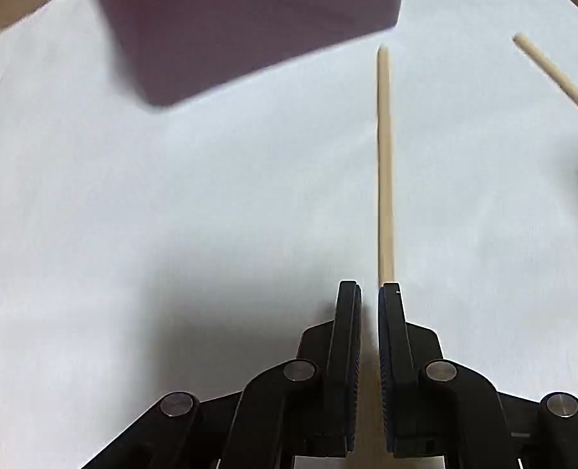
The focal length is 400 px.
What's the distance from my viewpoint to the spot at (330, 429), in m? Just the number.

0.069

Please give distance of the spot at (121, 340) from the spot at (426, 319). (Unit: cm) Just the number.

13.2

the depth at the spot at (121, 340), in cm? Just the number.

16.2

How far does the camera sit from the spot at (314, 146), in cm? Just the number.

19.5

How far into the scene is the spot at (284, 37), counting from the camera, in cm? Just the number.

21.0

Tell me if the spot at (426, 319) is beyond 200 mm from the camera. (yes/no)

No

